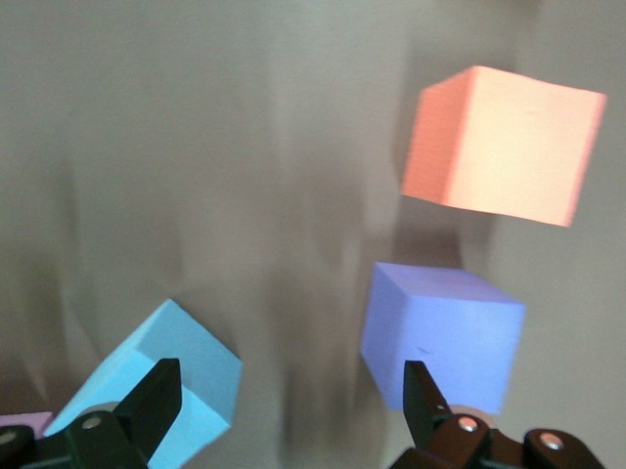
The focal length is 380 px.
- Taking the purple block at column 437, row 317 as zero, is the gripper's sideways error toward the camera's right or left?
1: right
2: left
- 2: left
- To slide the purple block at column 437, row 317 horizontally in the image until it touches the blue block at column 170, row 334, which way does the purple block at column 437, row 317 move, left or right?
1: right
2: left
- 2: left
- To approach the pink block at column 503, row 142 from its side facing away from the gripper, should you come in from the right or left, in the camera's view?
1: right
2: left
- 1: right
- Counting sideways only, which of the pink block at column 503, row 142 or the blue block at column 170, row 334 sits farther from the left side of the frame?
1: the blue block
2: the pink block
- 2: the pink block
